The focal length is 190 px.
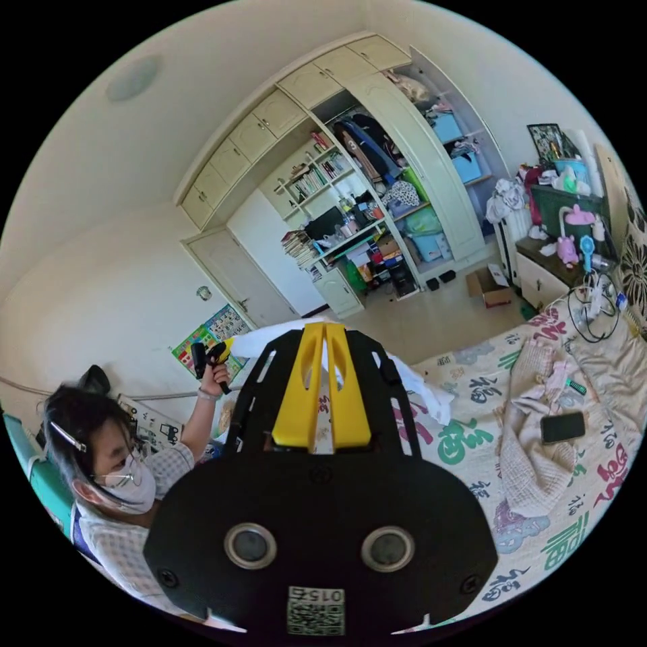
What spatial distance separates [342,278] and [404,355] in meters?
1.171

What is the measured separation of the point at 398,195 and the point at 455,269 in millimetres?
973

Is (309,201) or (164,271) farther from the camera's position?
(309,201)

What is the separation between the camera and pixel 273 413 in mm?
65

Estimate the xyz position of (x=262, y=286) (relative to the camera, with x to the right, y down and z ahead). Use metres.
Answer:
(-0.963, -0.657, 2.800)

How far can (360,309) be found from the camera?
2362mm

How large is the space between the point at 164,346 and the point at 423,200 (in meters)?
2.888

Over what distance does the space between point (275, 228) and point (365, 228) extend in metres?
1.371

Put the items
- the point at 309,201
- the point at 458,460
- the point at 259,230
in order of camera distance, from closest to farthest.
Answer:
the point at 458,460, the point at 309,201, the point at 259,230

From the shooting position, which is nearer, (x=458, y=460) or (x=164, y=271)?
(x=458, y=460)

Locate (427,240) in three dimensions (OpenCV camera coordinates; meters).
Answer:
(1.087, -0.928, 1.698)

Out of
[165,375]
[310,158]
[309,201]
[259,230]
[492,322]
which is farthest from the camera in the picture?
[259,230]

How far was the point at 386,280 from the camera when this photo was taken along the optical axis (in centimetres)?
247.0

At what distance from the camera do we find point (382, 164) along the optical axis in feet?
4.238

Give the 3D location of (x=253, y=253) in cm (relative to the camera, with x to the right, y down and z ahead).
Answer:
(-112.9, -117.8, 273.2)

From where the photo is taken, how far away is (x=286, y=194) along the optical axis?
6.674 ft

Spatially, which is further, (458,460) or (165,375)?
(165,375)

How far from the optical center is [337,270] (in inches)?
82.85

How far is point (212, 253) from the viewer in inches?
87.56

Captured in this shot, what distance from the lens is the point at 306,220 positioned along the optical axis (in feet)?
7.201

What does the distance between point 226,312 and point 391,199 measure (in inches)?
87.83

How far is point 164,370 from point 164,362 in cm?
7.3

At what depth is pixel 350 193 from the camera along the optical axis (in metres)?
1.883
